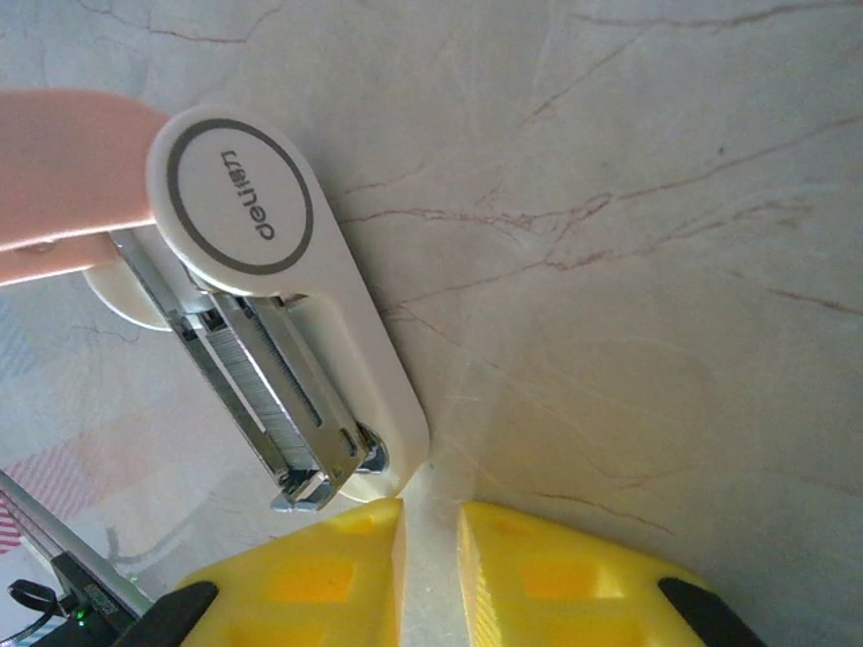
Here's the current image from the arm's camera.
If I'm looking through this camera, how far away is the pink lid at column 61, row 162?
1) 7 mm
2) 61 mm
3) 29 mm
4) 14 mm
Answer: 2
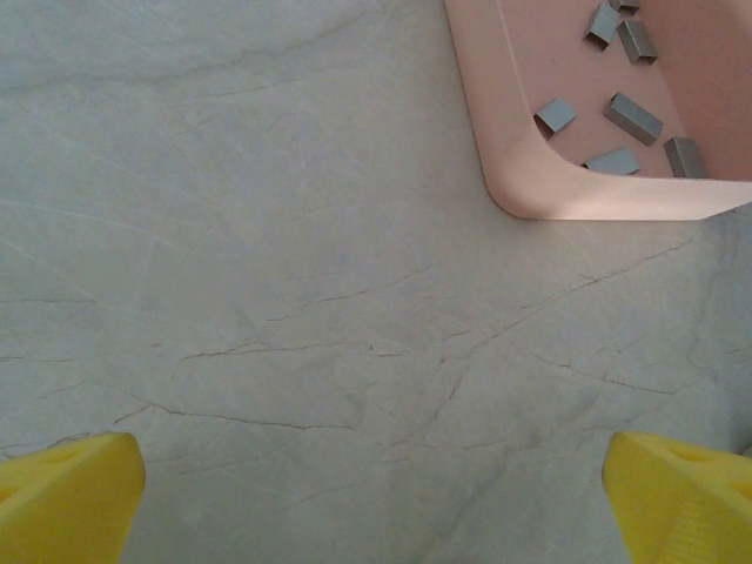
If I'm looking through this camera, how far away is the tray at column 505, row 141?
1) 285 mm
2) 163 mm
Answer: 2
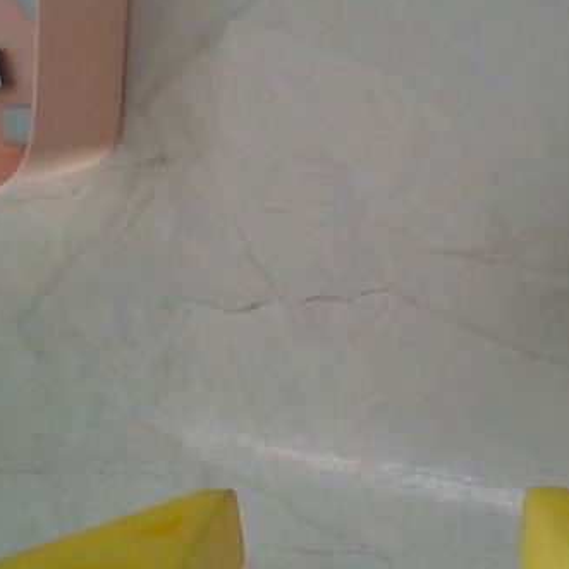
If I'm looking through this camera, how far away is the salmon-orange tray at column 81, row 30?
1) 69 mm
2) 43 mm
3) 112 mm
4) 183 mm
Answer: 4
